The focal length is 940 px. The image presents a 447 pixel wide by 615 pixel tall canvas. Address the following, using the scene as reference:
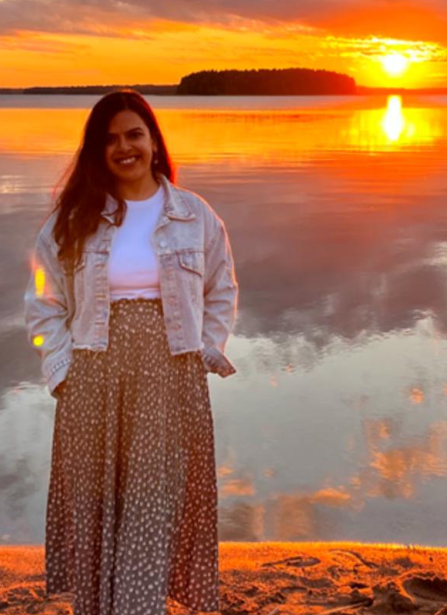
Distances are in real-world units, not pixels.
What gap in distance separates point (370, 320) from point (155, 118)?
5.11 meters

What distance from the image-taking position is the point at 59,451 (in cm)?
316

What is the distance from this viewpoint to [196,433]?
316cm

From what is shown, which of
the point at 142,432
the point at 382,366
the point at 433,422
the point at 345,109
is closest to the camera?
the point at 142,432

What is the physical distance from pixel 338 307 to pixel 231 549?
4.65 m

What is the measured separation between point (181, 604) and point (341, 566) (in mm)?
774

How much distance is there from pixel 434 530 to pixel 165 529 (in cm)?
183

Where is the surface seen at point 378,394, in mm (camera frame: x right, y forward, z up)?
(1012, 6131, -566)

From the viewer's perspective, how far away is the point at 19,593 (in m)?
3.76

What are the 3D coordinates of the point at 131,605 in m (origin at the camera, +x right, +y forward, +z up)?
(-0.29, 3.01, -0.95)

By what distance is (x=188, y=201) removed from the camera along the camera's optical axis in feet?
10.5

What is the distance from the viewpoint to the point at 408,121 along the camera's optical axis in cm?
4913

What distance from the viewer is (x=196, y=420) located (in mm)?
3144

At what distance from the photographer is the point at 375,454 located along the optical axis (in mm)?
5232

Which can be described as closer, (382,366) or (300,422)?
(300,422)

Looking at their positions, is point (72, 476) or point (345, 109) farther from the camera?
point (345, 109)

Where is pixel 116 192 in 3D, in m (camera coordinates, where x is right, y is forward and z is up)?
(-0.36, 3.17, 0.39)

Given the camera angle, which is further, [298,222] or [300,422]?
[298,222]

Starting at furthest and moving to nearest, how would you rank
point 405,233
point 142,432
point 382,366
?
point 405,233 > point 382,366 > point 142,432

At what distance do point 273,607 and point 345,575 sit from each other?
0.42m

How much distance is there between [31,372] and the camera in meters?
6.64

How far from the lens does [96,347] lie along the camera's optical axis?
3.05m

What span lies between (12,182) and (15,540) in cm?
1418
